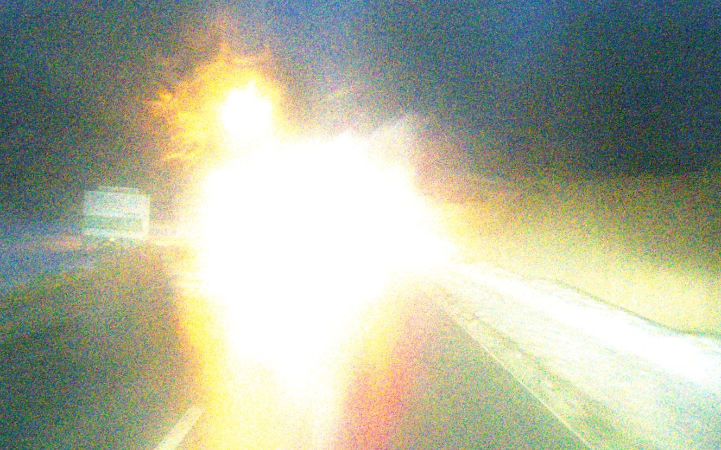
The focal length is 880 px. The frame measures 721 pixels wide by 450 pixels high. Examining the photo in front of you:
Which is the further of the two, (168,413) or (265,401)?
(265,401)

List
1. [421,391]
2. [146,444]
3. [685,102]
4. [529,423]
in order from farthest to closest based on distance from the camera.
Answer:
1. [685,102]
2. [421,391]
3. [529,423]
4. [146,444]

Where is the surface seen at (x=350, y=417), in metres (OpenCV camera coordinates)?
(-0.08, 1.49, 7.09)

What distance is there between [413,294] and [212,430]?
1256cm

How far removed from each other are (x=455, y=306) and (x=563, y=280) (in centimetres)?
335

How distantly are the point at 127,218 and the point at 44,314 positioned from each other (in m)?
17.5

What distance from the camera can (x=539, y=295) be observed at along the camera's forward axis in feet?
54.9

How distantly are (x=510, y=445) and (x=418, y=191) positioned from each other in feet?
209

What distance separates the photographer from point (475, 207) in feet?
105

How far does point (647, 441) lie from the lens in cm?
589

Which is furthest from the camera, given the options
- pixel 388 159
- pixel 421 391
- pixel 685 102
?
pixel 388 159

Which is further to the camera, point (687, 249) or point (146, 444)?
point (687, 249)

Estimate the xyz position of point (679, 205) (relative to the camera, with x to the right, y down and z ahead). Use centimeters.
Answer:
(428, -24, 1172)

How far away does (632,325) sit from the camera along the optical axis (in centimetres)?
1151

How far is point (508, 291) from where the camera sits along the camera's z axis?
18.4 metres

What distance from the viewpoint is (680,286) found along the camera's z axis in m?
11.6

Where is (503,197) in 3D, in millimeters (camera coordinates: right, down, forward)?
(4208, -786, 25755)

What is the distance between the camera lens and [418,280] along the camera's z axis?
23.7m

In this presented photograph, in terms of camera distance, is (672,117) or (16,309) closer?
(16,309)

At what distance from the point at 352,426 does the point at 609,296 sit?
8941 mm

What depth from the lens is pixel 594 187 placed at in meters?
16.1

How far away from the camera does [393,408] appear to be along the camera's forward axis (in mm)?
7407

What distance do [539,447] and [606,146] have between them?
63.9 meters
